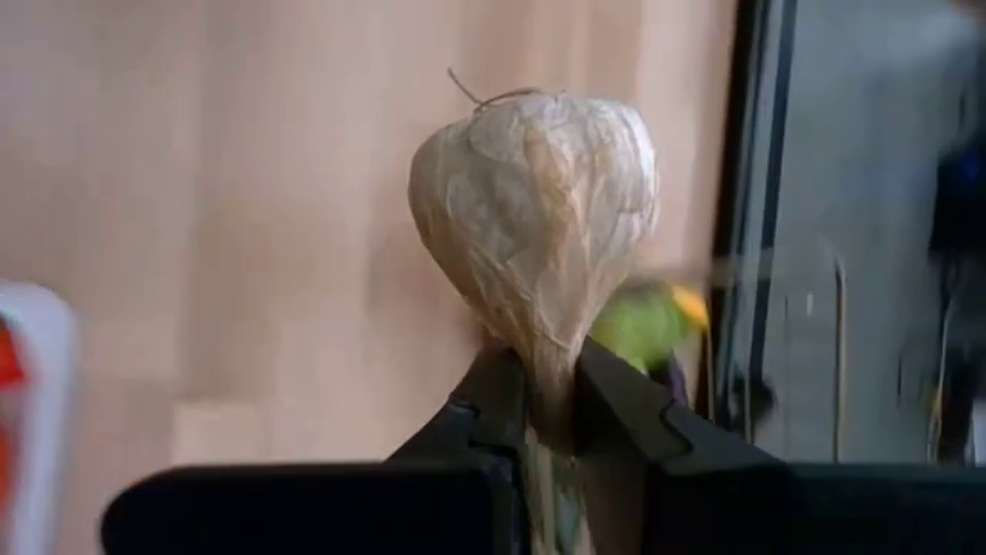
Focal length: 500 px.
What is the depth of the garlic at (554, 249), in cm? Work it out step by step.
True span ≈ 4.2 cm
Endpoints: (470, 304), (655, 184)
Span in pixels = √((655 - 470)² + (304 - 184)²) = 221 px
Distance = focal length · true span / span in pixels = 500 · 4.2 / 221 = 9.5 cm
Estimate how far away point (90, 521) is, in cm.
24.6
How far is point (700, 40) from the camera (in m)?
0.419
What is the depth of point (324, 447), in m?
0.295
